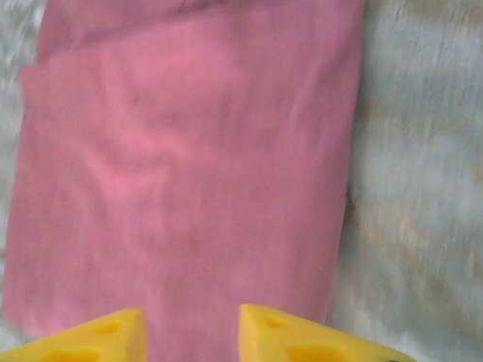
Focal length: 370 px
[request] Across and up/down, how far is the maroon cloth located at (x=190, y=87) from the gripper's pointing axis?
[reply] 1 mm right, then 34 mm up.
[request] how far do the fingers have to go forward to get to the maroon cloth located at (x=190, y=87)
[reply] 130 mm.
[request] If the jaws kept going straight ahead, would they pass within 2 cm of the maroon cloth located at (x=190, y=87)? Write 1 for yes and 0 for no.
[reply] 0
